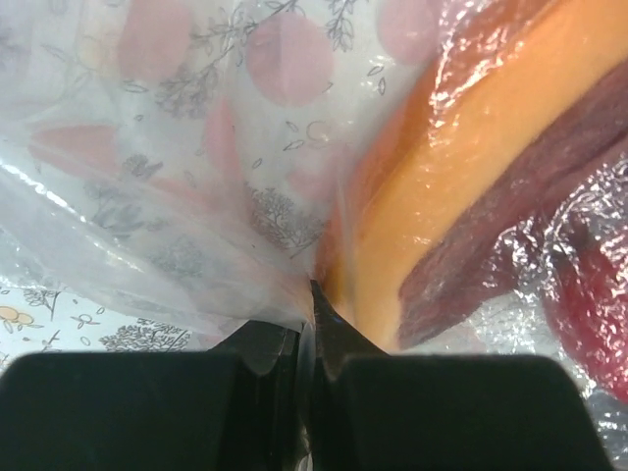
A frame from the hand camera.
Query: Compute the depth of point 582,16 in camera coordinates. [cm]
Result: The camera is 9.9 cm from point 582,16.
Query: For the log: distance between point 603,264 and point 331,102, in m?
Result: Straight line: 0.116 m.
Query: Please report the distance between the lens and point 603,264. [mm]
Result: Roughly 140 mm.
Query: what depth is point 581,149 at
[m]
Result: It's about 0.120 m away.
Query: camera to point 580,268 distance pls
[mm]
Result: Close to 145 mm.
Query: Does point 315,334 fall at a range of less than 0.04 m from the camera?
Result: No
